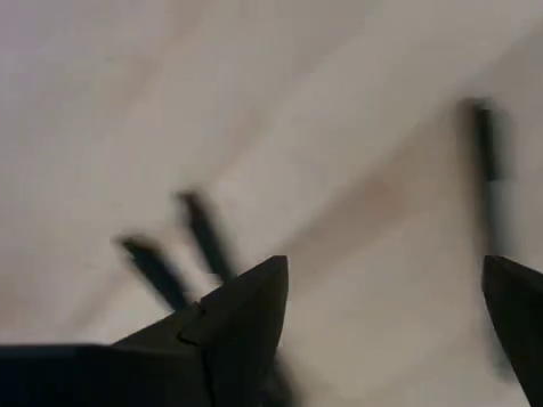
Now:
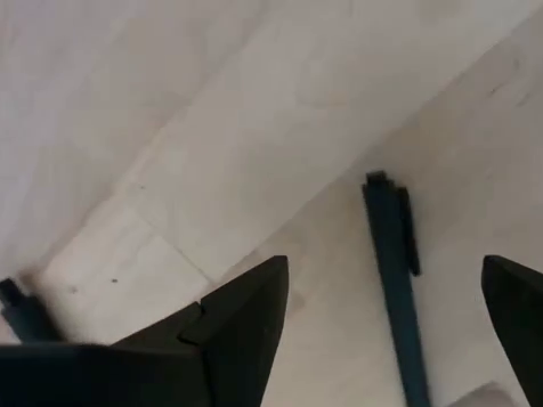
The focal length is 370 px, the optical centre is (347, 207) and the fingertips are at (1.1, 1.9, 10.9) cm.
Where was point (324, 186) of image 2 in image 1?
[429, 109]
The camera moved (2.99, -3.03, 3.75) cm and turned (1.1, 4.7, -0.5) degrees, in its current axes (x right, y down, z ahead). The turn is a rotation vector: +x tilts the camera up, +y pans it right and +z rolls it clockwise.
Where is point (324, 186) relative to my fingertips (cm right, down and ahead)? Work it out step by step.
Match in image 1: (429, 109)
Lens distortion: small
Without the rotation = (429, 109) rotated by (-1.1, -4.7, 0.5) degrees = (398, 119)
Parallax in x = 398 - 324 = 74 px
Pixels from centre = 398 - 347 = 51 px
Depth = (focal length * move right - pixels from centre * move ahead) / parallax = (370 * 2.99 - 51 * 3.75) / 74 = (1106.3 - 191.25) / 74 = 915.05 / 74 = 12.4 cm
Right of the camera = (x - centre x) * depth / focal length = (324 - 347) * 12.4 / 370 = -0.8 cm
Down from the camera = (y - centre y) * depth / focal length = (186 - 207) * 12.4 / 370 = -0.7 cm
From the fingertips = (right, down, depth) - fingertips = (-0.8, -0.7, 12.4) - (1.1, 1.9, 10.9) = (-1.9, -2.6, 1.5) cm
Would the fingertips close on that exact spot? no
